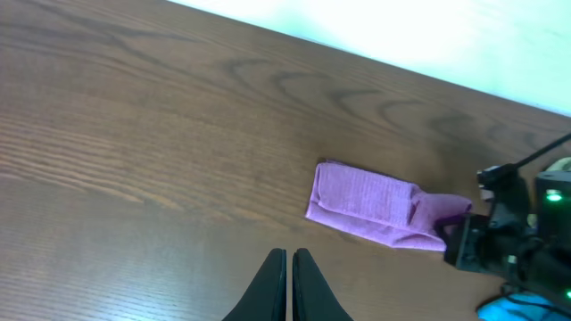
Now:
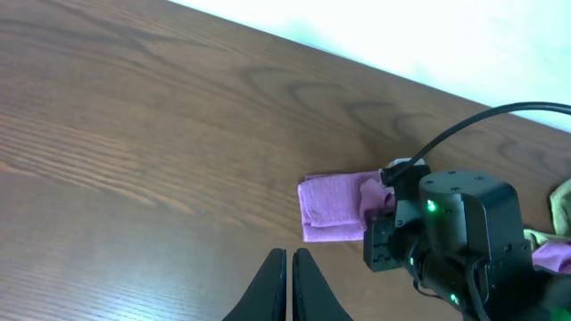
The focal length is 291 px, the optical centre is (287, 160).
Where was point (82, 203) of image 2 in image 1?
[67, 204]
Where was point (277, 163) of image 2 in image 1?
[264, 156]
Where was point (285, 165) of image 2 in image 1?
[273, 157]
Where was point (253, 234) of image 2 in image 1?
[243, 227]
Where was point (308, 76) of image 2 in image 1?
[293, 66]
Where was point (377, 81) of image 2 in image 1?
[364, 69]
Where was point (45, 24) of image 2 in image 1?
[19, 23]
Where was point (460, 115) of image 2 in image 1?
[449, 100]
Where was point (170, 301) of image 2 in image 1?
[161, 298]
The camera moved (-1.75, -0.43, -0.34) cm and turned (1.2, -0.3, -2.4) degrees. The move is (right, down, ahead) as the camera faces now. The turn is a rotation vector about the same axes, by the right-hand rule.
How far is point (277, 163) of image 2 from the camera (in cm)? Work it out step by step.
Match in image 1: (264, 156)
Lens distortion: small
With the camera's turn undone = (264, 156) rotated by (-1.2, 0.3, 2.4) degrees = (266, 161)
Parallax in x = 266 − 277 = -11 px
Pixels from centre = 266 − 287 = -21 px
Depth = (focal length × move right − pixels from centre × move ahead) / parallax = (291 × (-1.75) − (-21) × (-0.34)) / (-11) = (-509.25 − 7.14) / (-11) = -516.39 / (-11) = 46.9 cm
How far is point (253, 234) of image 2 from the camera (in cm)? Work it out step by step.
Match in image 1: (243, 227)
Lens distortion: small
With the camera's turn undone = (243, 227) rotated by (-1.2, 0.3, 2.4) degrees = (241, 232)
Parallax in x = 241 − 253 = -12 px
Pixels from centre = 241 − 287 = -46 px
Depth = (focal length × move right − pixels from centre × move ahead) / parallax = (291 × (-1.75) − (-46) × (-0.34)) / (-12) = (-509.25 − 15.64) / (-12) = -524.89 / (-12) = 43.7 cm
